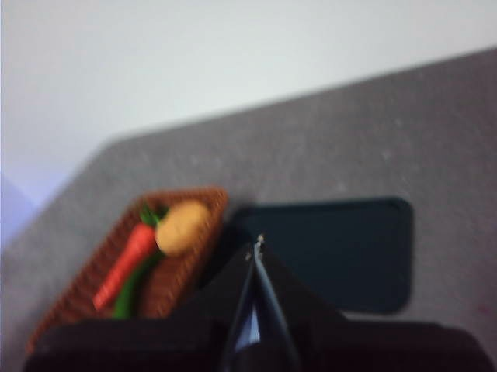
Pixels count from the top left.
Hit the pepper at pixel (128,294) sideways toward the farthest side edge of the frame. Which way is that, right or left?
right
After a horizontal flip of this photo, the gripper would be on which side of the pepper at pixel (128,294): right or left?
left
